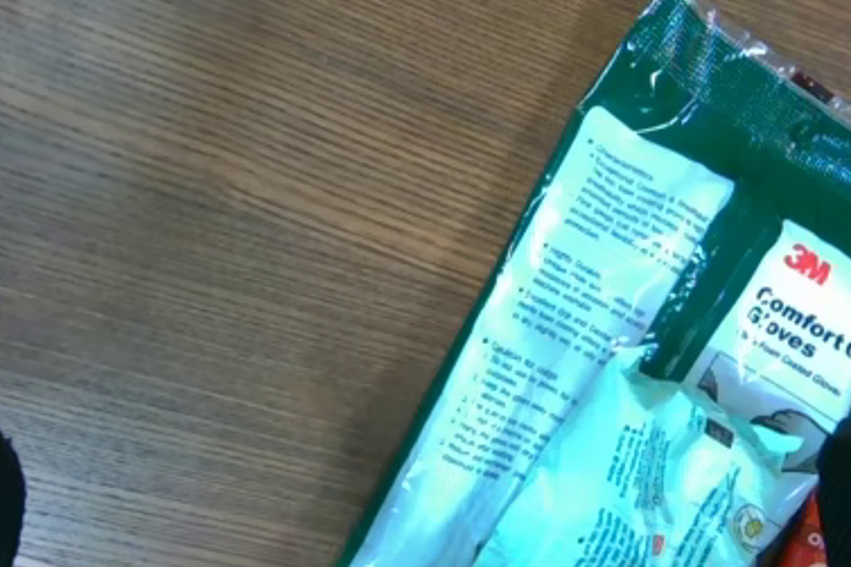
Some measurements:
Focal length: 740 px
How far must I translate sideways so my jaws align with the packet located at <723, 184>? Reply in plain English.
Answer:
The left/right gap between the gripper fingers and the packet located at <723, 184> measures 9.0 cm right.
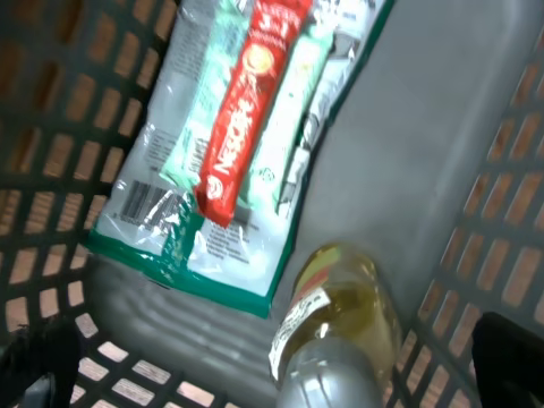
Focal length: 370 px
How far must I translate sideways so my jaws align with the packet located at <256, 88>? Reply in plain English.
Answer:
The left/right gap between the gripper fingers and the packet located at <256, 88> measures 1.6 cm left.
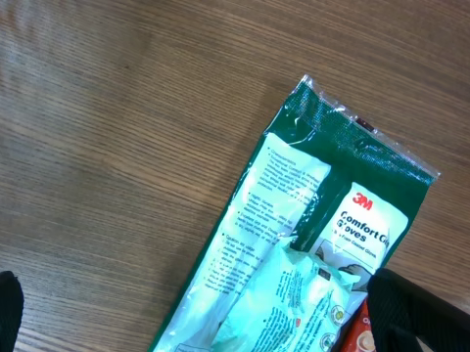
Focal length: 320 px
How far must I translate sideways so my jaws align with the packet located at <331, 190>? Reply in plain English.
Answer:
The left/right gap between the gripper fingers and the packet located at <331, 190> measures 9.4 cm right.
